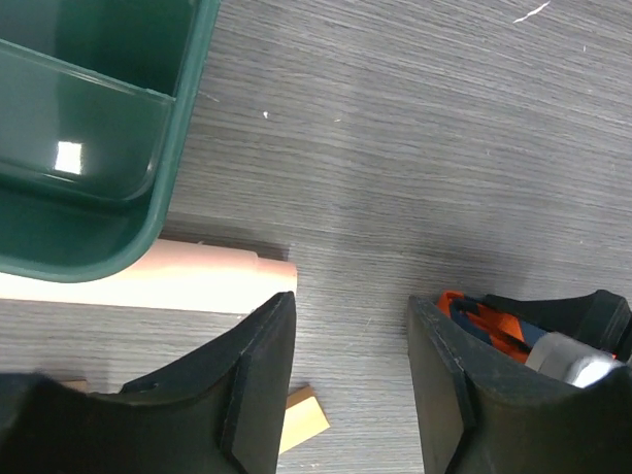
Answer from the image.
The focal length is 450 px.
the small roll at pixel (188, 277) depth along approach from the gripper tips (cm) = 3.8
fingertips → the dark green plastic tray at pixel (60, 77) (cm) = 16.2
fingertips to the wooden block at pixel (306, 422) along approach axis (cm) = 0.6
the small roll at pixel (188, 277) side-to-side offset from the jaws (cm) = 7.3 to the left
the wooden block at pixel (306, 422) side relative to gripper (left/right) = left
